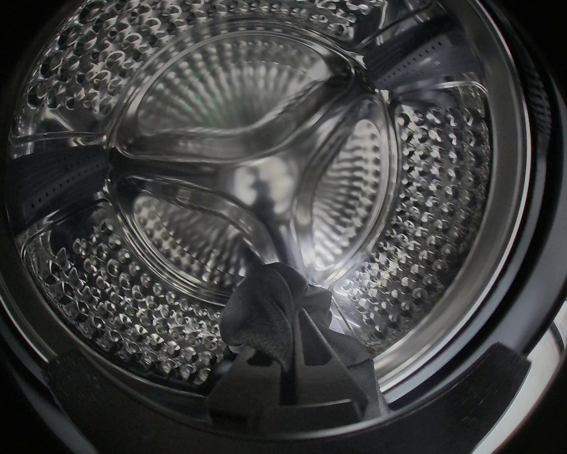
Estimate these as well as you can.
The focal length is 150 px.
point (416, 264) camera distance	195 mm
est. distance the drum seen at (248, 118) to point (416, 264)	331 mm
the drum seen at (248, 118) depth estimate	171 mm
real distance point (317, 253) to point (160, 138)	325 mm
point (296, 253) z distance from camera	263 mm
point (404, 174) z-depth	229 mm
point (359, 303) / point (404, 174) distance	258 mm
